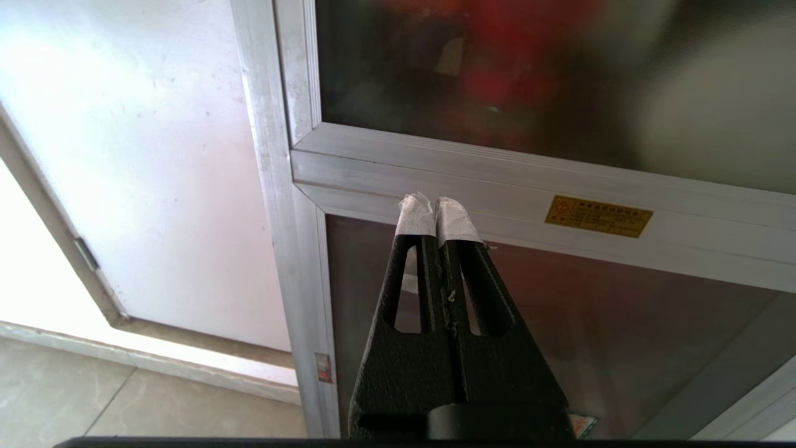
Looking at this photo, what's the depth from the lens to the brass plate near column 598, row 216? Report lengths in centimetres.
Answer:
41.4
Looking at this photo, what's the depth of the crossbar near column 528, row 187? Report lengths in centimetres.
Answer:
40.9
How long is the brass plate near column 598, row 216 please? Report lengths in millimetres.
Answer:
98
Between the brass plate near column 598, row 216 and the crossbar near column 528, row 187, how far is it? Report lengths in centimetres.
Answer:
8.0
